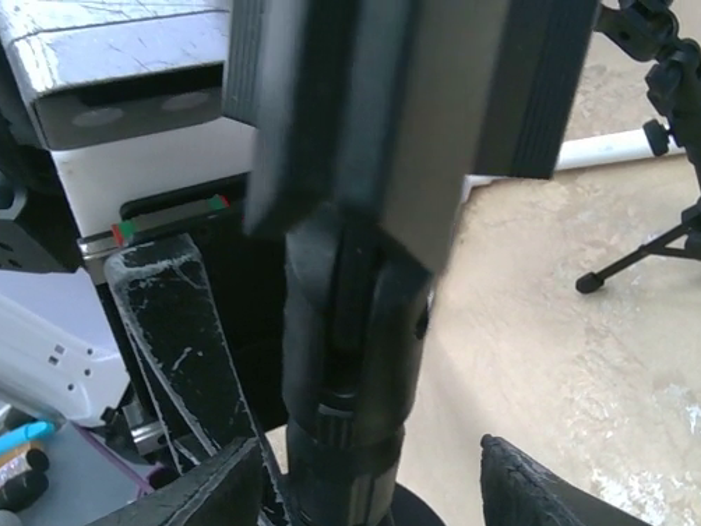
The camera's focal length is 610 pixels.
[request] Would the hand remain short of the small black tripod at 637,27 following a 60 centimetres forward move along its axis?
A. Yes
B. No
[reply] B
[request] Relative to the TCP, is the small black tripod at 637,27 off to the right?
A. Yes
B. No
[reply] A
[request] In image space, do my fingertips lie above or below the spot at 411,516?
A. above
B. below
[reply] A
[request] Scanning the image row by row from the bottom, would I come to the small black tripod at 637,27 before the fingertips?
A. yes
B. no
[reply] B
